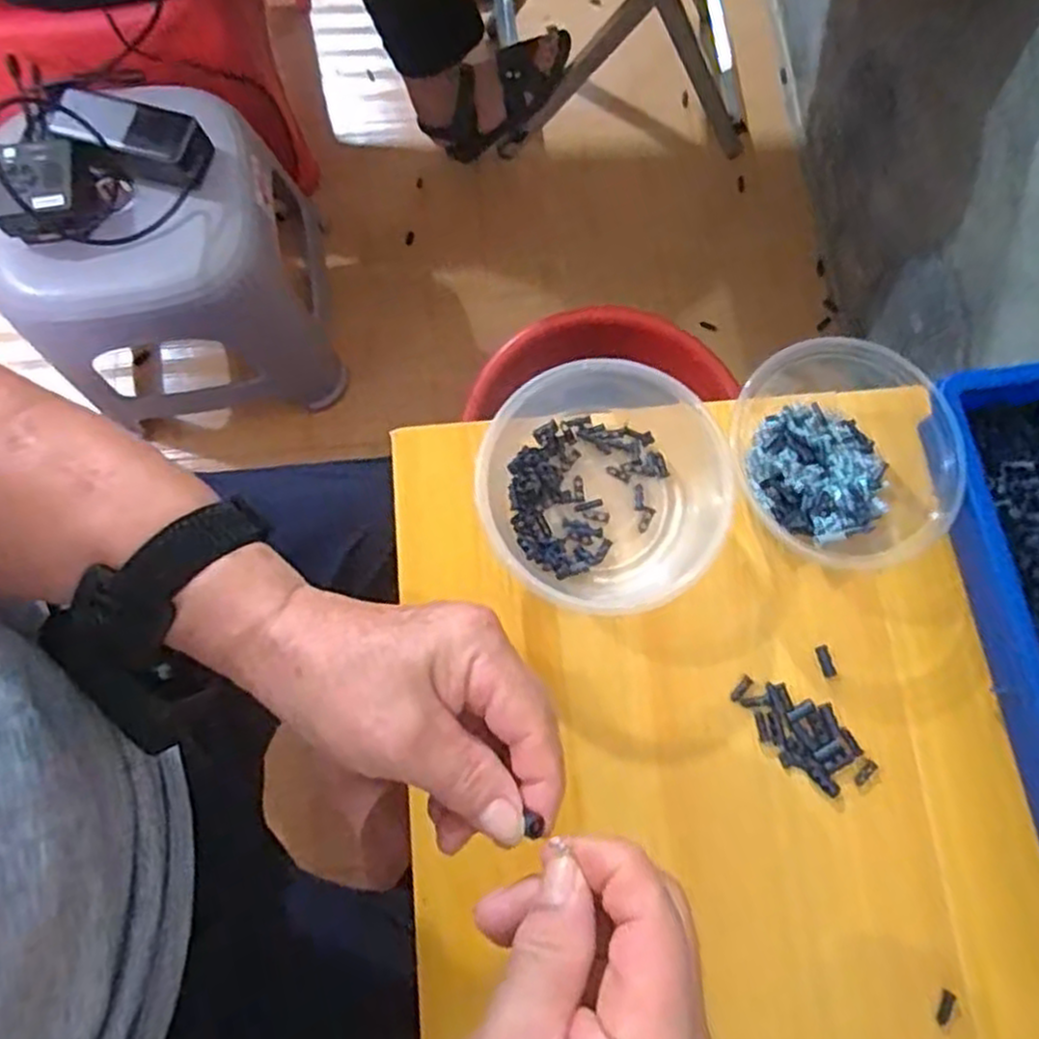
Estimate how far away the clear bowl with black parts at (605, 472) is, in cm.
45.2
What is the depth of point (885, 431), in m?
0.433
